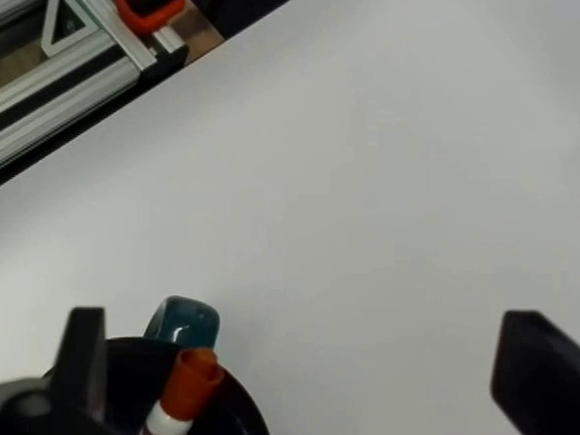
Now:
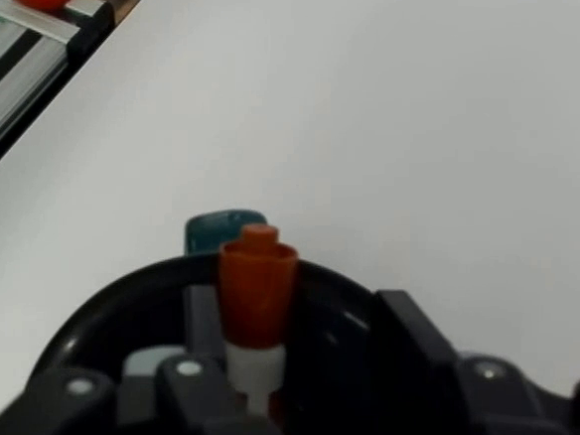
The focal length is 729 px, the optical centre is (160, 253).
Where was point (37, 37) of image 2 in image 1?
[121, 54]
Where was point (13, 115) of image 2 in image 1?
[80, 114]
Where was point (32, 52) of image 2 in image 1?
[113, 66]
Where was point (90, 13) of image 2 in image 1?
[170, 49]
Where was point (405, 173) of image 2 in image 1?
[343, 281]
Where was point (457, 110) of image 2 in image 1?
[402, 247]
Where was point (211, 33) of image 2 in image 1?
[255, 103]
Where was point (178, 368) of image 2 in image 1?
on the gripper
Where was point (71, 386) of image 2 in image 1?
on the gripper
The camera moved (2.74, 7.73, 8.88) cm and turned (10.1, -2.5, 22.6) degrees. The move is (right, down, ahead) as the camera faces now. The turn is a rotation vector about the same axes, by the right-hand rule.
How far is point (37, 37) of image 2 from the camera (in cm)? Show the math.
In image 1: (121, 54)
Lens distortion: small
Without the rotation = (121, 54) rotated by (-10.1, 2.5, -22.6) degrees = (106, 207)
Parallax in y = 207 - 37 = 170 px
Pixels from centre = 207 - 253 = -46 px
Depth = (focal length × move down - pixels from centre × move ahead) / parallax = (729 × 7.73 - (-46) × 8.88) / 170 = (5635.17 - (-408.48)) / 170 = 6043.65 / 170 = 35.6 cm
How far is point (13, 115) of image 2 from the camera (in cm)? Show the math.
In image 1: (80, 114)
Lens distortion: small
Without the rotation = (80, 114) rotated by (-10.1, 2.5, -22.6) degrees = (91, 276)
Parallax in y = 276 - 115 = 161 px
Pixels from centre = 276 - 253 = 23 px
Depth = (focal length × move down - pixels from centre × move ahead) / parallax = (729 × 7.73 - 23 × 8.88) / 161 = (5635.17 - 204.24) / 161 = 5430.93 / 161 = 33.7 cm
